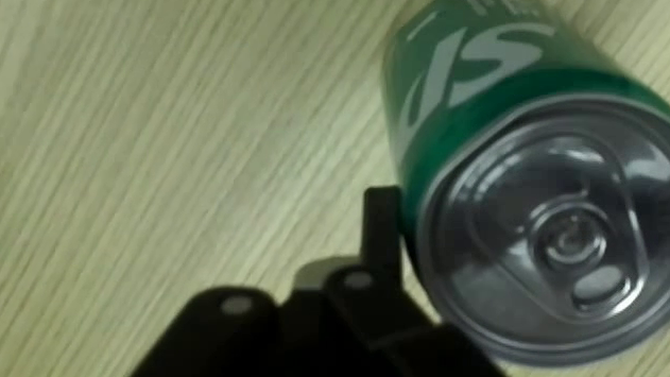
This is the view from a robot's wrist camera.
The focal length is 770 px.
Operator: depth from camera for the surface at x=284, y=233
A rough figure will do.
Robot: 25 cm
Operator: How much farther from the viewer is the surface at x=37, y=76 than the surface at x=461, y=184? A rough figure will do.
Robot: 9 cm
Operator: Camera distance of the can at x=482, y=49? A rough figure will do.
Robot: 16 cm
Operator: distance the can at x=482, y=49 and the surface at x=367, y=15
A rough figure will do.
Robot: 7 cm
Operator: What's the z-distance of the surface at x=18, y=66 from the camera? A rough figure will do.
Robot: 23 cm
Operator: What's the depth to the surface at x=359, y=303? A rough figure will do.
Robot: 11 cm
Operator: Please determine how far apart the surface at x=49, y=132 and the surface at x=461, y=184 are. A rough figure will do.
Robot: 15 cm
Operator: the depth at the surface at x=49, y=132? A rough figure will do.
Robot: 24 cm
